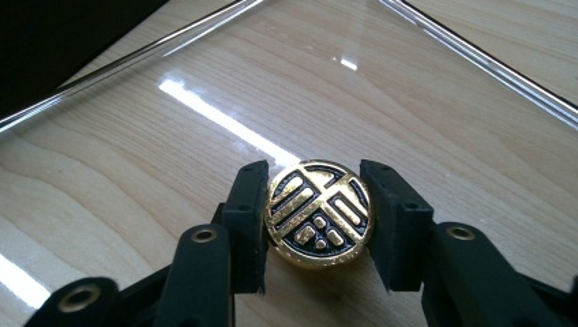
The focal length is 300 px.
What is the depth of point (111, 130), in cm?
13.7
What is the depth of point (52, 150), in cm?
13.3
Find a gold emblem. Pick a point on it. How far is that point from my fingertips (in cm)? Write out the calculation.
Where the fingertips would meet: pixel (311, 180), depth ≈ 11.2 cm
Gold emblem: pixel (318, 218), depth ≈ 7.6 cm
Forward = object depth - fingertip depth = 7.6 - 11.2 = -3.6 cm
Right of the fingertips ≈ -0.1 cm
Down from the fingertips ≈ 0.8 cm
Total distance = √(forward² + right² + down²) = √((-3.6)² + (-0.1)² + 0.8²) = 3.7 cm
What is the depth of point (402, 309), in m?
0.100
